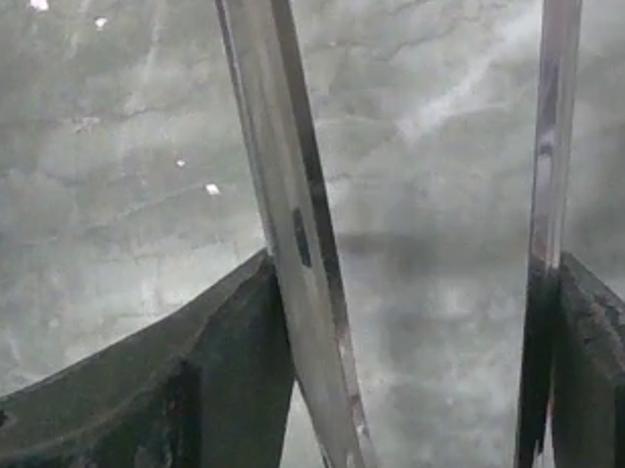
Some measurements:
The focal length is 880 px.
| the surface at (552,191) depth | 0.157 m |
| d(the surface at (155,434), the surface at (617,118)) | 0.105 m |
| the surface at (412,398) vs the surface at (595,110) farther | the surface at (412,398) |
| Euclidean distance the surface at (230,120) to the surface at (540,71) | 0.057 m |
| depth gap the surface at (617,118) vs the surface at (155,434) | 0.069 m |
